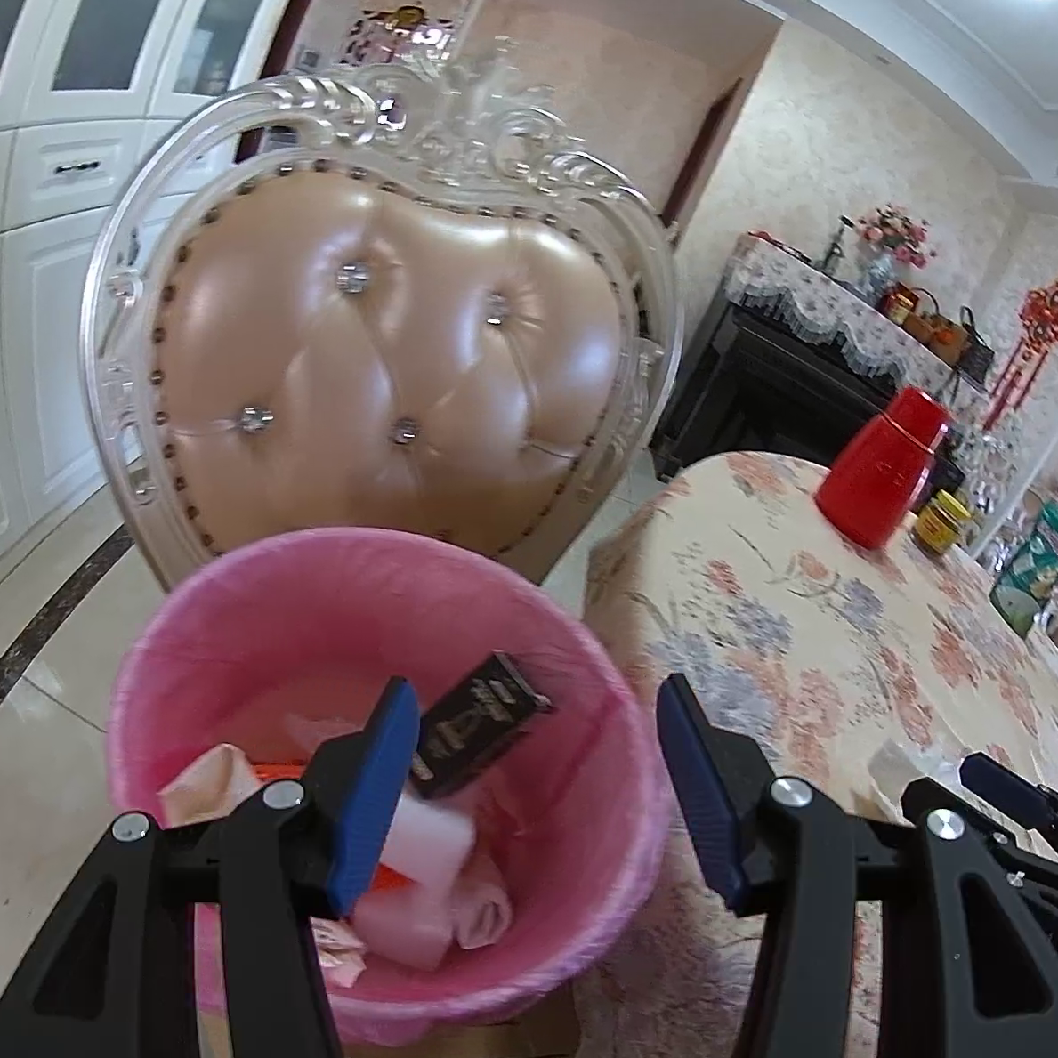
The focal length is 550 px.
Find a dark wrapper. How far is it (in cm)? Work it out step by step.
Position in the image: (484, 725)
Endpoints: (439, 698), (495, 761)
Apparent size = √((495 - 439)² + (761 - 698)²) = 84 px
Real size ≈ 4.4 cm
Depth = focal length × real size / apparent size = 550 × 4.4 / 84 = 28.8 cm
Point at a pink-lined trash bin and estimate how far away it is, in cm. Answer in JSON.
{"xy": [382, 590], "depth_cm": 30.1}
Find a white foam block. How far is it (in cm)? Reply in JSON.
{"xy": [420, 858], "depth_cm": 24.5}
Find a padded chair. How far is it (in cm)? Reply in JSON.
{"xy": [382, 359], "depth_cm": 38.4}
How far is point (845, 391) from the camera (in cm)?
214.8
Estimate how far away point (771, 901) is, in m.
0.07
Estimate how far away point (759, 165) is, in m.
2.00
